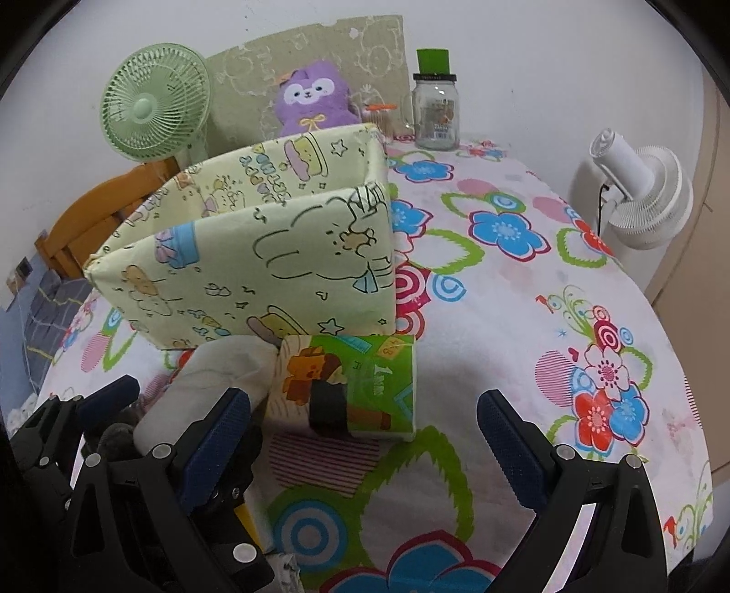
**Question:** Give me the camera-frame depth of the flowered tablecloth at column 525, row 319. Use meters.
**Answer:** 0.166 m.

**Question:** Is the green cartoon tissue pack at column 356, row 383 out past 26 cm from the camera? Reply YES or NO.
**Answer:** NO.

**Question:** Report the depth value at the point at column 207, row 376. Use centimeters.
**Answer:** 12.3 cm.

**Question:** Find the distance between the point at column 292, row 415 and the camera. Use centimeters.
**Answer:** 12.1 cm.

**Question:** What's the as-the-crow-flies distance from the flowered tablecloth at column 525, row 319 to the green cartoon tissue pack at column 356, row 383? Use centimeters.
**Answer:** 12.2 cm.

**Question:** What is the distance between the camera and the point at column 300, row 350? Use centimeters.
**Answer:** 14.4 cm.

